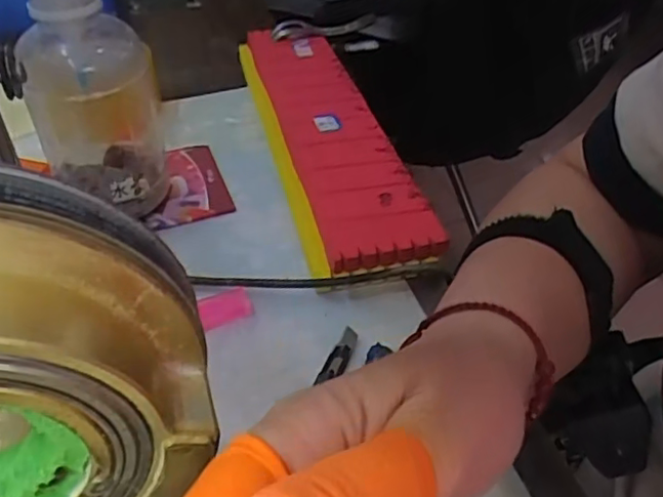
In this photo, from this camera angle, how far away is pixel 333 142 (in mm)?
458

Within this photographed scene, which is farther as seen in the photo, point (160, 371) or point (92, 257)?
point (160, 371)

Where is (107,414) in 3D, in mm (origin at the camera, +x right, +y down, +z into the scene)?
(-51, 38, 142)

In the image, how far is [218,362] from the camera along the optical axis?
348 millimetres

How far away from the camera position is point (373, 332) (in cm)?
36.1

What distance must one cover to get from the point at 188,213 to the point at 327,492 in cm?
34.5

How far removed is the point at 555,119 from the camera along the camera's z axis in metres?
0.96

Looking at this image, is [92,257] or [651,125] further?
[651,125]

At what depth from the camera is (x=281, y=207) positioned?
0.44m

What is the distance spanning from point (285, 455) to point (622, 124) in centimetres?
23.1

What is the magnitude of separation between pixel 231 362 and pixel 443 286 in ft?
0.47

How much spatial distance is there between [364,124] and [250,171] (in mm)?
94

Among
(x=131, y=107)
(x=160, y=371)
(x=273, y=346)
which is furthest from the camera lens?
(x=131, y=107)

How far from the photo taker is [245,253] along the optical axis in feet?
1.34

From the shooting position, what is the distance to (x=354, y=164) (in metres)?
0.44

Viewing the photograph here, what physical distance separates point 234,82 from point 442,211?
0.86m

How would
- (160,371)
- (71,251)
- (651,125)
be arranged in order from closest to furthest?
1. (71,251)
2. (160,371)
3. (651,125)

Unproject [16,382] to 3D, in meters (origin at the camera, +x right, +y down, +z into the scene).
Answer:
(-0.064, 0.027, 0.127)

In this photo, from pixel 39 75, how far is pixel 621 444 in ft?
1.32

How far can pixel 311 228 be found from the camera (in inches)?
16.71

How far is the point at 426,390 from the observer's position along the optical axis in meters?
0.15

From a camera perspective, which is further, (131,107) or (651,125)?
(131,107)

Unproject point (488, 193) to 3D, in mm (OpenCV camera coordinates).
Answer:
(296, -105, 1175)
